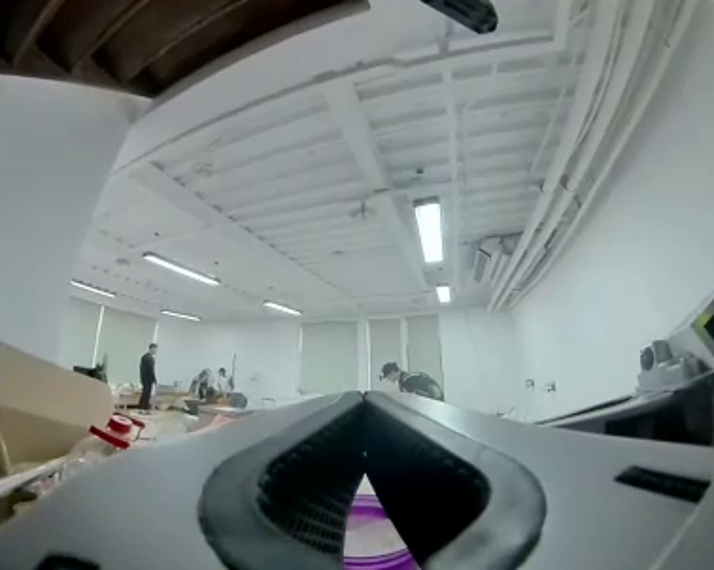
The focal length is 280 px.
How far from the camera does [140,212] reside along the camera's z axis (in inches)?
96.57

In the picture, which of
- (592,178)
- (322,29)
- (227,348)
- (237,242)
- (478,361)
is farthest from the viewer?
(227,348)

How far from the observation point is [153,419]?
447.1cm

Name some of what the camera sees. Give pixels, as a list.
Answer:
- tub (382,569)

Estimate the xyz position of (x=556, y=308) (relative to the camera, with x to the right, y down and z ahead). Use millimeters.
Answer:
(2318, 320, 2935)

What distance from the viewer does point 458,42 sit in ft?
2.792

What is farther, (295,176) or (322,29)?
(295,176)

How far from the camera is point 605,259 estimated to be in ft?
5.888

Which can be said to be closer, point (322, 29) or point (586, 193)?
point (322, 29)

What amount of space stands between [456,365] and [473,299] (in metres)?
1.140

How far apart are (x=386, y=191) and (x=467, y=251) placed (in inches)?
77.26

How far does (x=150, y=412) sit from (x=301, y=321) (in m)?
3.587

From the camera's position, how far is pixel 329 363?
5003 mm

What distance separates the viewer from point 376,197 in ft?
6.537

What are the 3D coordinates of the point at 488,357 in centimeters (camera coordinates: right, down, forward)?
(216.5, 124.1, 446.0)

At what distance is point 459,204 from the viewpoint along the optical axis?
2.495 meters

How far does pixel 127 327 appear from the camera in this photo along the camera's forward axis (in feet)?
15.377

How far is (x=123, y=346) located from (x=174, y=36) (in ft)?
18.758
